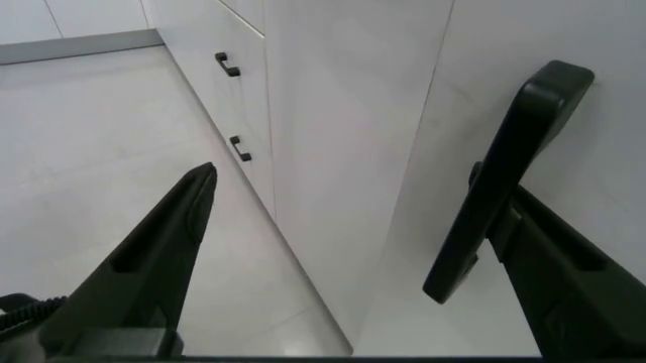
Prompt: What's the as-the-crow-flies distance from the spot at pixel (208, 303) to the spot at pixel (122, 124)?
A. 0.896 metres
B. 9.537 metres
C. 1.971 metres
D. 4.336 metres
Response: A

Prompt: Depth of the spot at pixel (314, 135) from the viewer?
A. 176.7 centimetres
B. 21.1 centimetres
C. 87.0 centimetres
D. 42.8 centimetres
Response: D

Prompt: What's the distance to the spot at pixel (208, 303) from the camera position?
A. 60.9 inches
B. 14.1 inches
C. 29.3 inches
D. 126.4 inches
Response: C

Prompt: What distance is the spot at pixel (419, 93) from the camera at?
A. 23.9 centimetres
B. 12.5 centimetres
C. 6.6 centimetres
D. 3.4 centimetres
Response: A

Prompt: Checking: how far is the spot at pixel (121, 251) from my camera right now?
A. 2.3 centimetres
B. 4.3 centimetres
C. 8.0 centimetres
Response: C

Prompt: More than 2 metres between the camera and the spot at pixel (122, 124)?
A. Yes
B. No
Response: B

